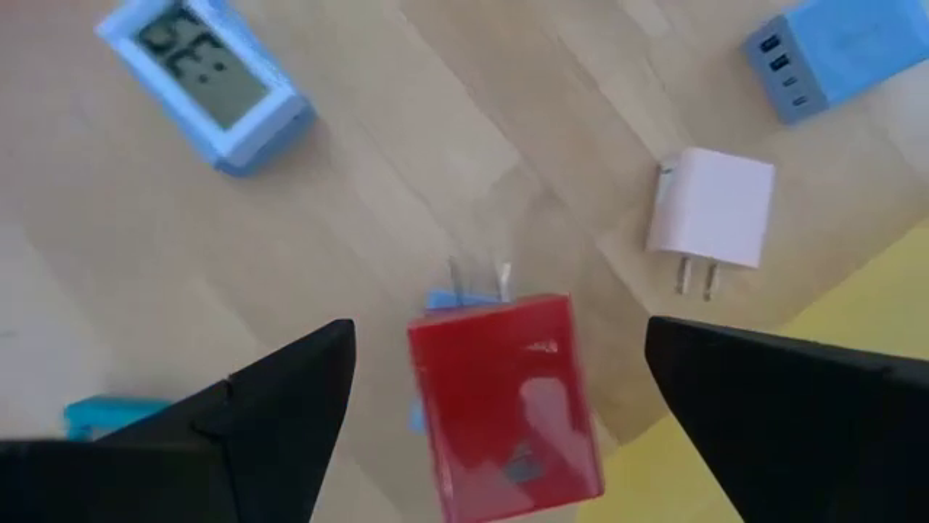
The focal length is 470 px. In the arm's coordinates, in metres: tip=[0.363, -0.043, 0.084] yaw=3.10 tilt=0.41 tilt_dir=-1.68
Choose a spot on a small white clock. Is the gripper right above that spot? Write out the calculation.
Small white clock: pixel (206, 76)
Where the gripper would land: (501, 331)
Offset right in the image ~ -0.101 m
Offset up in the image ~ 0.086 m
Image right, in the arm's axes = (cos(yaw), sin(yaw)) = (cos(3.10), sin(3.10)) = (-0.999, 0.042)
Image up, in the arm's axes = (-sin(yaw), cos(yaw)) = (-0.042, -0.999)
Move = offset right * image right + offset up * image up = -0.101 * (-0.999, 0.042) + 0.086 * (-0.042, -0.999) = (0.097, -0.090) m
New position = tip + move = (0.363, -0.043) + (0.097, -0.090) = (0.460, -0.133) m
Length of the move = sqrt(0.097**2 + (-0.090)**2) = 0.132 m
Lined up (within 0.02 m)? 0.132 >= 0.02, so no
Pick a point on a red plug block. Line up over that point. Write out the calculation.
Red plug block: pixel (507, 400)
Where the gripper would land: (501, 331)
Offset right in the image ~ 0.002 m
Offset up in the image ~ -0.018 m
Image right, in the arm's axes = (cos(yaw), sin(yaw)) = (cos(3.10), sin(3.10)) = (-0.999, 0.042)
Image up, in the arm's axes = (-sin(yaw), cos(yaw)) = (-0.042, -0.999)
Move = offset right * image right + offset up * image up = 0.002 * (-0.999, 0.042) + (-0.018) * (-0.042, -0.999) = (-0.001, 0.018) m
New position = tip + move = (0.363, -0.043) + (-0.001, 0.018) = (0.362, -0.025) m
Length of the move = sqrt((-0.001)**2 + 0.018**2) = 0.018 m
Lined up to begin with (within 0.02 m)? 0.018 < 0.02, so yes
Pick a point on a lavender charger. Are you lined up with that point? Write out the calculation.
Lavender charger: pixel (716, 208)
Where the gripper would land: (501, 331)
Offset right in the image ~ 0.092 m
Offset up in the image ~ 0.044 m
Image right, in the arm's axes = (cos(yaw), sin(yaw)) = (cos(3.10), sin(3.10)) = (-0.999, 0.042)
Image up, in the arm's axes = (-sin(yaw), cos(yaw)) = (-0.042, -0.999)
Move = offset right * image right + offset up * image up = 0.092 * (-0.999, 0.042) + 0.044 * (-0.042, -0.999) = (-0.094, -0.040) m
New position = tip + move = (0.363, -0.043) + (-0.094, -0.040) = (0.269, -0.083) m
Length of the move = sqrt((-0.094)**2 + (-0.040)**2) = 0.102 m
Lined up (within 0.02 m)? 0.102 >= 0.02, so no
